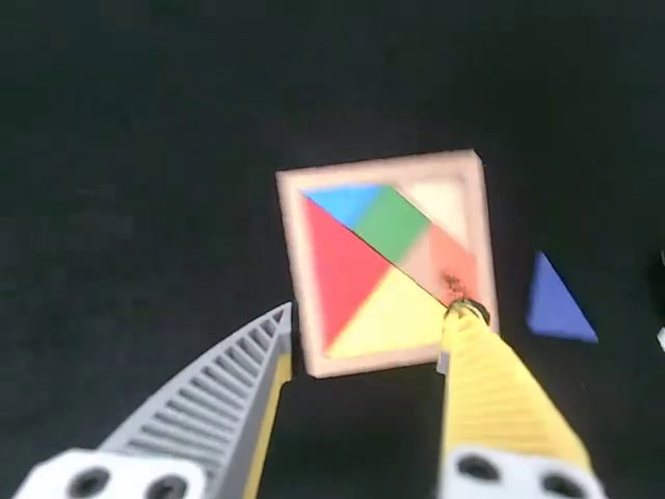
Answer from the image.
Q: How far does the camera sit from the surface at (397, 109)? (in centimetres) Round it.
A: I'd estimate 28 centimetres.
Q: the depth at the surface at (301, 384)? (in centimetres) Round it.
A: Depth: 29 centimetres.
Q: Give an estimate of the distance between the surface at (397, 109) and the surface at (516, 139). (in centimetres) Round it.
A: My estimate is 8 centimetres.
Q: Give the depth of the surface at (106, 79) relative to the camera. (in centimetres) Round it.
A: Roughly 27 centimetres.
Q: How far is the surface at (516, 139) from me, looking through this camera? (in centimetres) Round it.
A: Roughly 29 centimetres.
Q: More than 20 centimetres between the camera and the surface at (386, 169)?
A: yes
